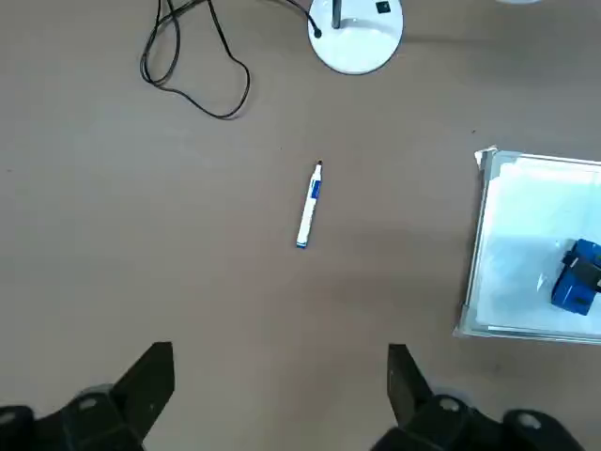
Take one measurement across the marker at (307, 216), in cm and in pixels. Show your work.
Physical span ≈ 13.6 cm
Endpoints: (300, 247), (320, 161)
Span in pixels = sqrt((320 - 300)^2 + (247 - 161)^2) = 88 px
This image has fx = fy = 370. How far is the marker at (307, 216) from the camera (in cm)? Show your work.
Distance = focal length * physical span / span in pixels = 370 * 13.6 / 88 = 57.2 cm
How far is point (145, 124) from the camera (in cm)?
54.7
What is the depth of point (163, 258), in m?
0.571
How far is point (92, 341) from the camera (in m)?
0.583
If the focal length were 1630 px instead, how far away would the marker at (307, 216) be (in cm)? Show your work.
Distance = focal length * physical span / span in pixels = 1630 * 13.6 / 88 = 251.9 cm
